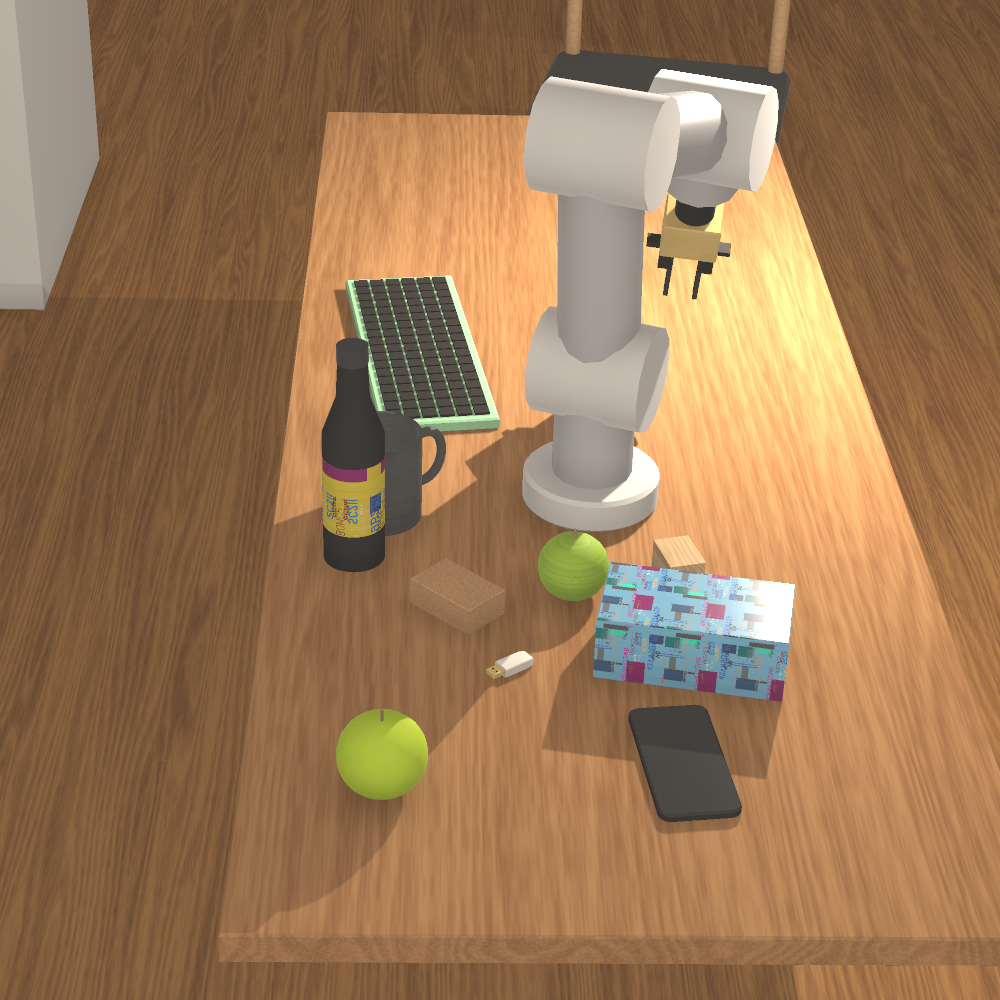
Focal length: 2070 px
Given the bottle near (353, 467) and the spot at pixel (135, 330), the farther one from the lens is the spot at pixel (135, 330).
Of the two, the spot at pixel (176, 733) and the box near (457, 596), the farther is the spot at pixel (176, 733).
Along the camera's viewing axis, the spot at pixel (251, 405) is 364 cm out.
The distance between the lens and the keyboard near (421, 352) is 236 cm.
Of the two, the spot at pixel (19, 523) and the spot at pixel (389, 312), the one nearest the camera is the spot at pixel (389, 312).
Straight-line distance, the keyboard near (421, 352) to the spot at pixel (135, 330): 163 cm.
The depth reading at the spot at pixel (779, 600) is 187 cm.
